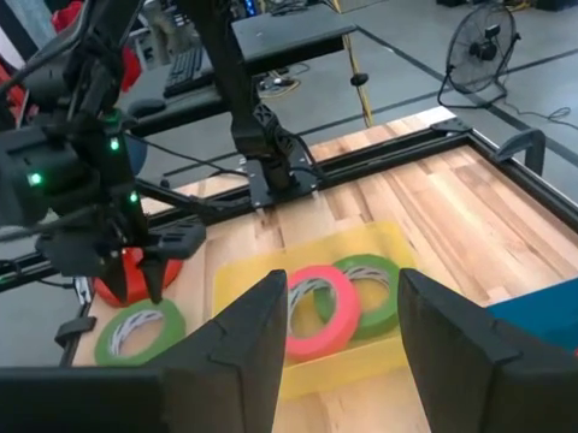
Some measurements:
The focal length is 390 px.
Compute the depth of the spot at pixel [520, 55] in camera coordinates.
[A] 1020 cm [B] 558 cm [C] 305 cm
=> C
From the camera, how far is the spot at pixel [377, 73]?
[A] 156 cm [B] 356 cm [C] 236 cm [D] 103 cm
=> B
From this vantage point, how far off is the spot at pixel [393, 250]?
[A] 16 cm [B] 29 cm [C] 54 cm
=> C
Under 500 cm from the camera, the spot at pixel [560, 98]?
[A] Yes [B] No
=> A
depth of the spot at pixel [77, 312]
[A] 95 cm [B] 31 cm [C] 65 cm [D] 45 cm
=> C
Please give distance of the spot at pixel [223, 340] from the spot at pixel [520, 55].
[A] 535 cm [B] 377 cm
=> B
